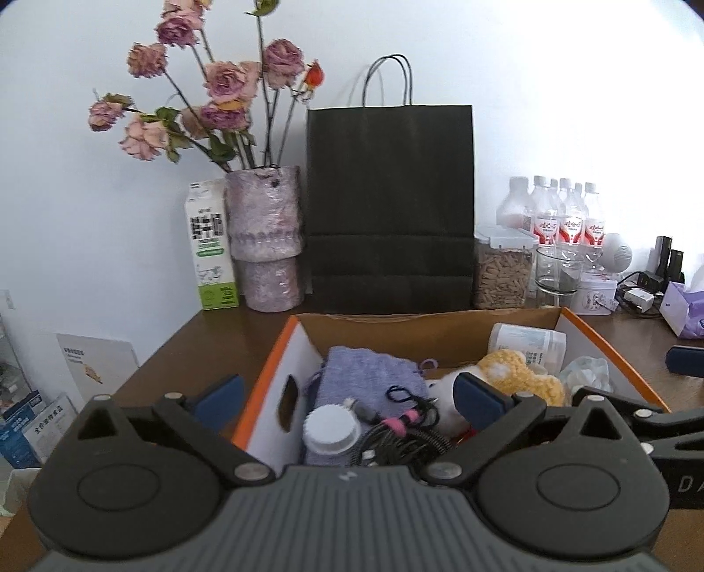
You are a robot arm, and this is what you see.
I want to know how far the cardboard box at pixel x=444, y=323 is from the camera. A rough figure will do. 356 millimeters
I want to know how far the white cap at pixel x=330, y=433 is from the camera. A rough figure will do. 218 millimeters
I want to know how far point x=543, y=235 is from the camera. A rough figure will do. 501 millimeters
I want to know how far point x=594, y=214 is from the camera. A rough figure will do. 495 millimeters
